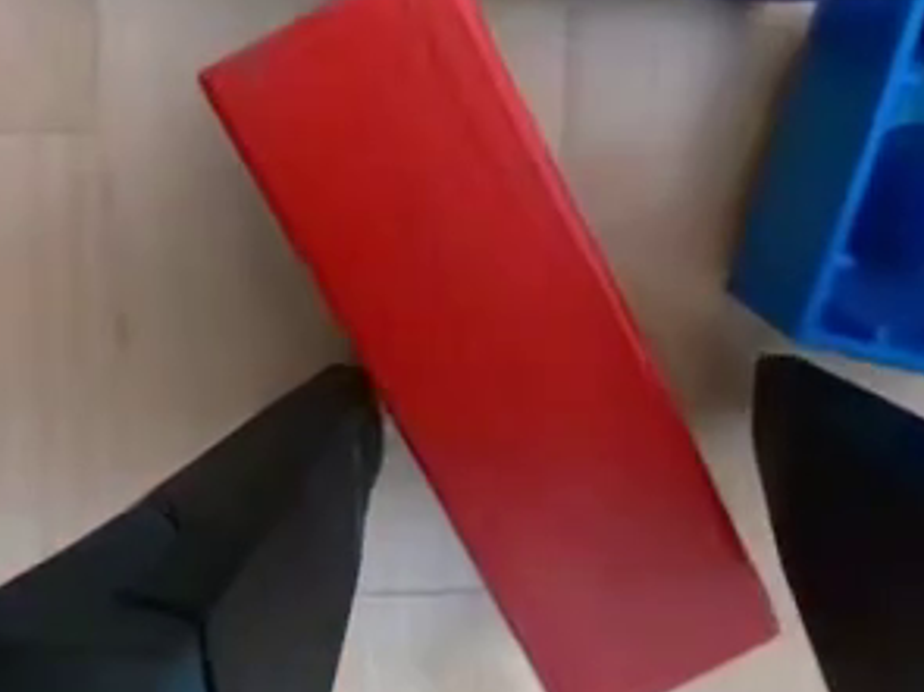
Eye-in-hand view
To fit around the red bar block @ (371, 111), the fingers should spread 0.8 inches.
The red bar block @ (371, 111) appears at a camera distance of 2.9 inches.
